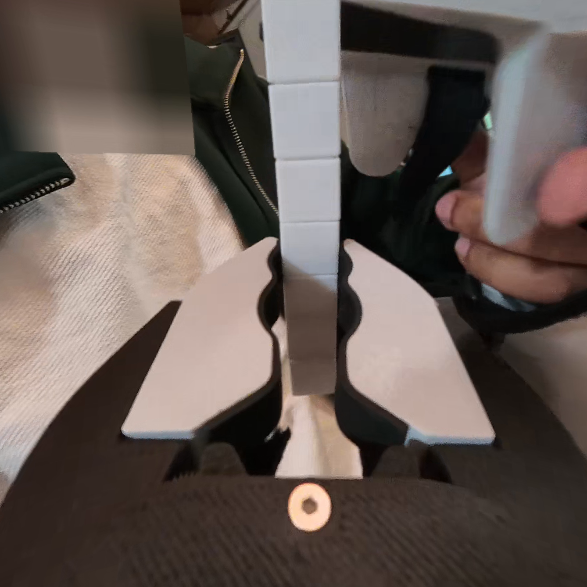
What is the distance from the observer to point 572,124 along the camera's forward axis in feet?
0.23

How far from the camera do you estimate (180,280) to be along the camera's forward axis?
244mm

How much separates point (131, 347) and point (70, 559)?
0.04m

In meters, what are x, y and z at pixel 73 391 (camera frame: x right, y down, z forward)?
(-0.114, 0.050, 0.197)

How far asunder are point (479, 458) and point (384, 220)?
33.2 cm

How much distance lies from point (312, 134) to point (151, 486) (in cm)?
9.0

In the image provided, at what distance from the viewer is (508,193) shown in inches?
2.93

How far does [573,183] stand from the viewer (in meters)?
0.07

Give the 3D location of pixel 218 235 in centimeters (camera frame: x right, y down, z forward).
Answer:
(-5.4, -4.4, 25.9)

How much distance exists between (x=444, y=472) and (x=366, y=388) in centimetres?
1.9

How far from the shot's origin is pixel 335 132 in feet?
0.32

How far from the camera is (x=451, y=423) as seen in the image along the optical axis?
67 mm

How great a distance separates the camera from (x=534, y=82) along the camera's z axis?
2.39 inches

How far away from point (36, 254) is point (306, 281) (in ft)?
0.54

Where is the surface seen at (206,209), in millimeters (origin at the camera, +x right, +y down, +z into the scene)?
(-63, -63, 259)

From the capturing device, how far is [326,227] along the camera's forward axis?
0.375 ft

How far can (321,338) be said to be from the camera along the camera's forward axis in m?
0.14
